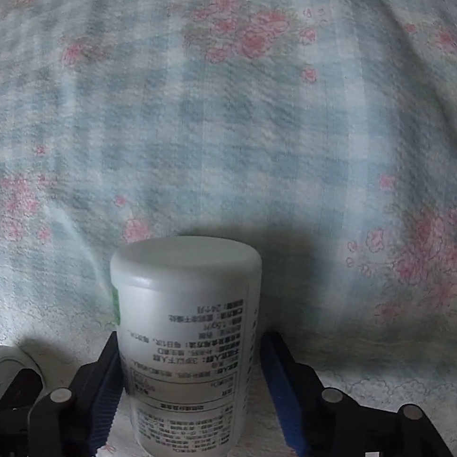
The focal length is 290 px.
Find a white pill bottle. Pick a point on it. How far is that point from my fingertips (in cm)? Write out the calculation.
Where the fingertips would meet: pixel (196, 345), depth ≈ 12.9 cm
White pill bottle: pixel (186, 295), depth ≈ 7.7 cm
Ahead = object depth − fingertip depth = 7.7 − 12.9 = -5.2 cm
Right of the fingertips ≈ -0.3 cm
Down from the fingertips ≈ -2.8 cm
Total distance = √(ahead² + right² + down²) = √((-5.2)² + (-0.3)² + (-2.8)²) = 5.9 cm
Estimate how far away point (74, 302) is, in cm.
14.1
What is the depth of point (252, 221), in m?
0.100
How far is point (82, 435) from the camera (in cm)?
6.4
